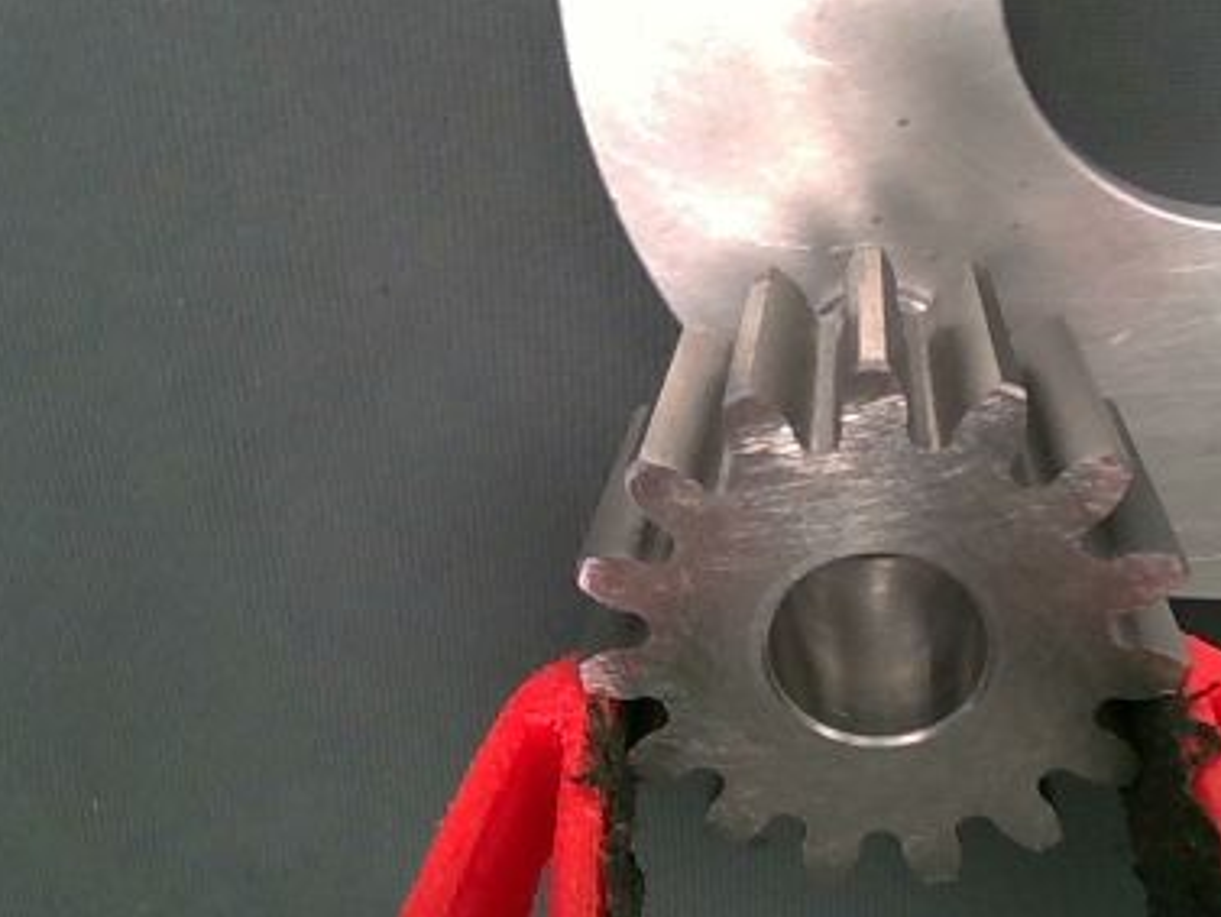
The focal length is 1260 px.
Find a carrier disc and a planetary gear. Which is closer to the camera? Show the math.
Carrier disc: at (788, 95), depth ~ 12.4 cm
Planetary gear: at (882, 610), depth ~ 9.0 cm
Compare the depths: 9.0 < 12.4
Answer: planetary gear
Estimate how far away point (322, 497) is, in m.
0.157
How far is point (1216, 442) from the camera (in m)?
0.133
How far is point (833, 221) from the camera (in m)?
0.128
